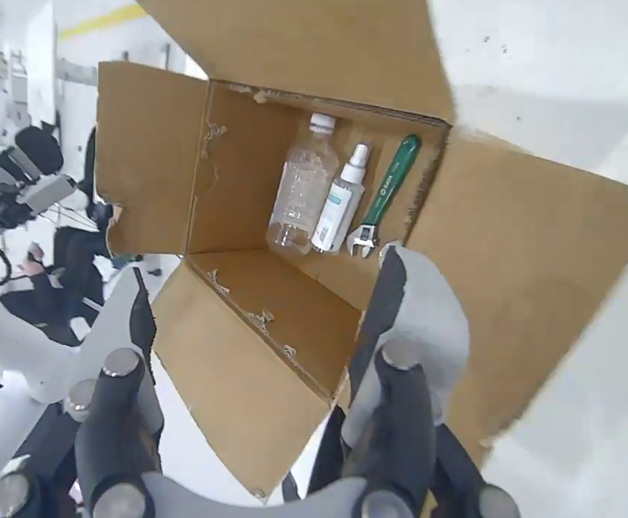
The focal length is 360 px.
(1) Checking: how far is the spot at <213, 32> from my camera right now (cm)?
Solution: Its depth is about 27.1 cm.
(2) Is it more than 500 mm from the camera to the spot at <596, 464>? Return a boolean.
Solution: False
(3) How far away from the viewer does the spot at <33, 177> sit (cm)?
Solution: Roughly 33.9 cm from the viewpoint.
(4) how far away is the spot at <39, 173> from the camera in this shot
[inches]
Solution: Roughly 13.5 in.
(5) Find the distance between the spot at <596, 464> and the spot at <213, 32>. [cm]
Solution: Approximately 47.7 cm.
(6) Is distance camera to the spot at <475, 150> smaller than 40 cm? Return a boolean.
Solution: True
